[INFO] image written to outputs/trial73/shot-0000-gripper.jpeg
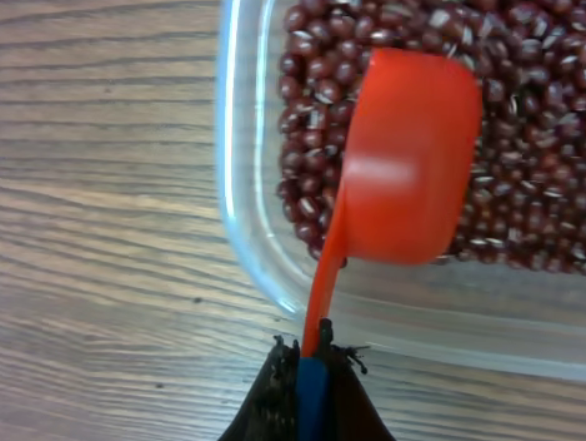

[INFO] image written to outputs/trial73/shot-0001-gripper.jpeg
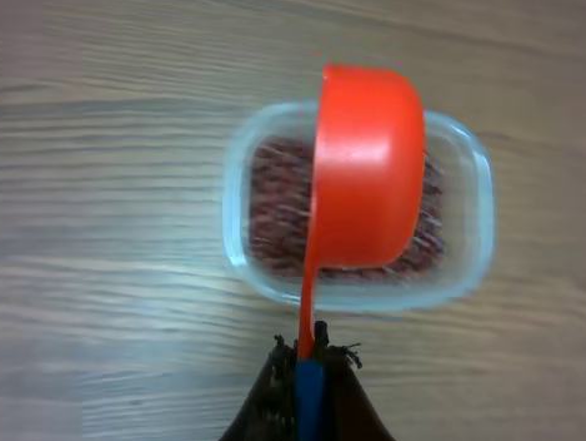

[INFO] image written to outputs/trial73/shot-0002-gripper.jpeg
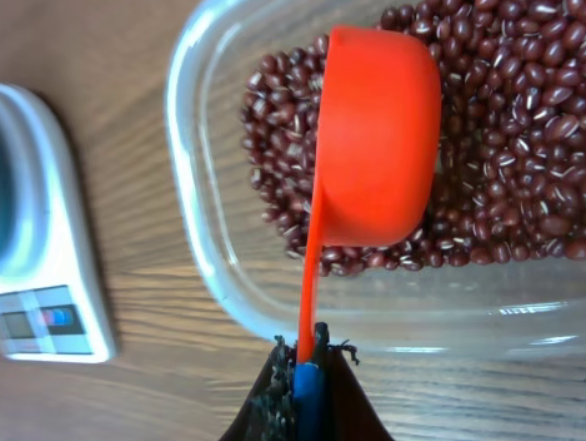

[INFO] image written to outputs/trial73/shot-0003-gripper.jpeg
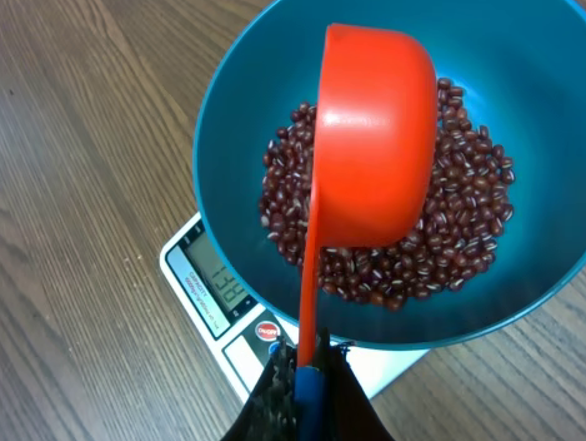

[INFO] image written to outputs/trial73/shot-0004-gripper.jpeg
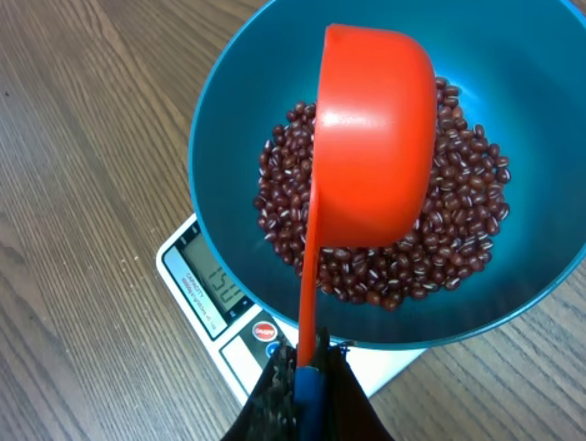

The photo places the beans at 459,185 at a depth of 19.3 cm.
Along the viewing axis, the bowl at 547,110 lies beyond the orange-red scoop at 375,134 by 7.8 cm.
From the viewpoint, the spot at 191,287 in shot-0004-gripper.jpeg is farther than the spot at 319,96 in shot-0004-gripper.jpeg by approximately 16.7 cm.
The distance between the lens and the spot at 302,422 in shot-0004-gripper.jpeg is 6.4 cm.
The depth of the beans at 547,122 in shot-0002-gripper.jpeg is 11.8 cm.
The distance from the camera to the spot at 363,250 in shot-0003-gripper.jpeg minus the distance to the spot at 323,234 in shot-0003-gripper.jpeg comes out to 8.5 cm.
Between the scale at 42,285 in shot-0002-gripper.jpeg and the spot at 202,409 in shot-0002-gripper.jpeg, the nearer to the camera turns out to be the spot at 202,409 in shot-0002-gripper.jpeg.
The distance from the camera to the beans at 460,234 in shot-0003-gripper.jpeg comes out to 18.7 cm.
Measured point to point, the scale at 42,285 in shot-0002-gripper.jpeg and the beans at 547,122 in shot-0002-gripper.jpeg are 34.6 cm apart.
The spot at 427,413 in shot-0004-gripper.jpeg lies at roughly 21.8 cm from the camera.
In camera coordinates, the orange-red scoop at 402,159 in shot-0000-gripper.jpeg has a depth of 9.4 cm.
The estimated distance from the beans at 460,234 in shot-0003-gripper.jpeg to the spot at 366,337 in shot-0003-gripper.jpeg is 7.6 cm.
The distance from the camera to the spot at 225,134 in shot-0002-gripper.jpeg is 23.0 cm.
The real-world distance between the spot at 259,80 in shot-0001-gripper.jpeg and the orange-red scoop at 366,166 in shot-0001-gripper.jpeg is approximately 24.3 cm.
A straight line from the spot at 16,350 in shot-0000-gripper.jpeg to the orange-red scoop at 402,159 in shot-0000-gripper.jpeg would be 22.5 cm long.
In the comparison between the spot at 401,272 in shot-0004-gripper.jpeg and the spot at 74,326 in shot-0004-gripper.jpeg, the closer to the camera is the spot at 401,272 in shot-0004-gripper.jpeg.
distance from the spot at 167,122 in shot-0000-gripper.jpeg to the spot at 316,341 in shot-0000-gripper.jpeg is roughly 13.0 cm
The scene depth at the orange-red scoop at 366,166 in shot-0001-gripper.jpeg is 9.2 cm.
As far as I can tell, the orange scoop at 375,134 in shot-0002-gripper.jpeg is 9.1 cm from the camera.
